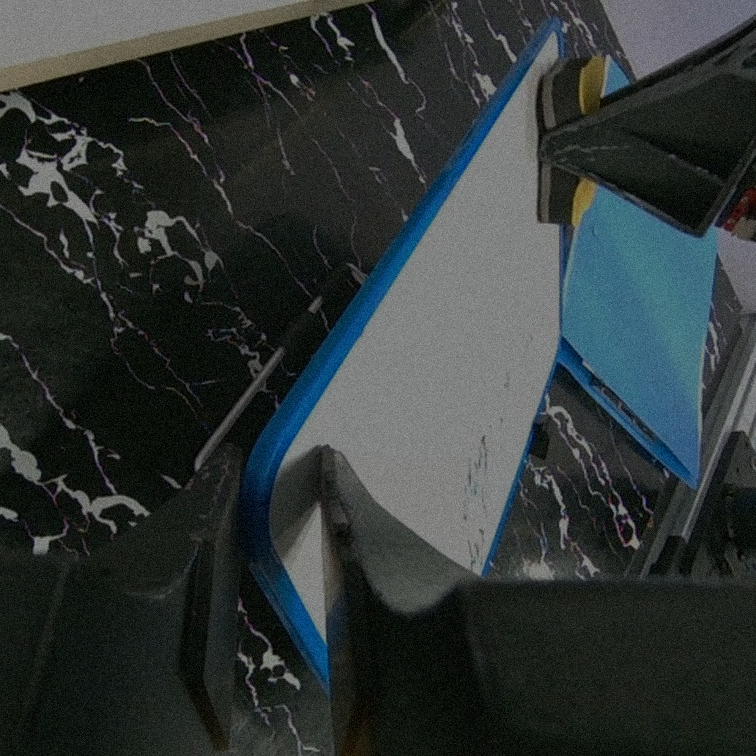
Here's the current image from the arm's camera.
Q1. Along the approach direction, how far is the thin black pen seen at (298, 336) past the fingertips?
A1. 0.144 metres

